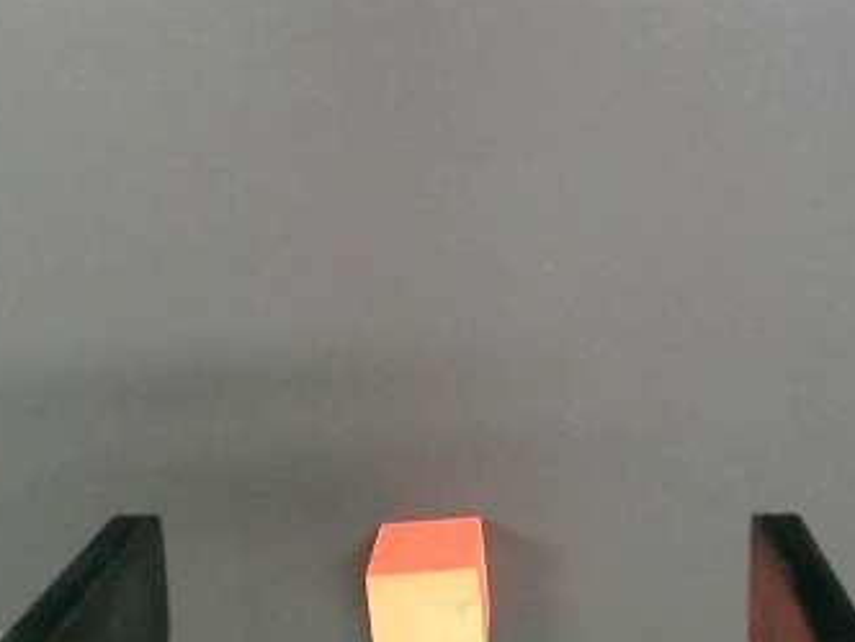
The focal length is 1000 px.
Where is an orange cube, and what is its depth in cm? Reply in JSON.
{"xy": [426, 599], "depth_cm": 53.2}
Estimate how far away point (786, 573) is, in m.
0.129
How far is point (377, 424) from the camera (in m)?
0.583
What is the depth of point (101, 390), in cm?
58.3
